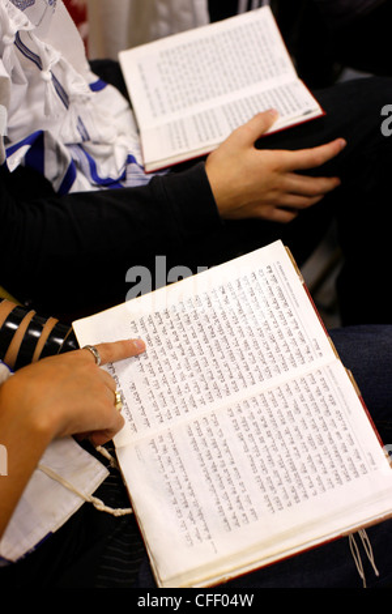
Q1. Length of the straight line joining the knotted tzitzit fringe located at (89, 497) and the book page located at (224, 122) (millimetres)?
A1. roughly 461 millimetres

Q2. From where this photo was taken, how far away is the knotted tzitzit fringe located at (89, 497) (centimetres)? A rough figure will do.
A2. Its depth is about 68 centimetres.

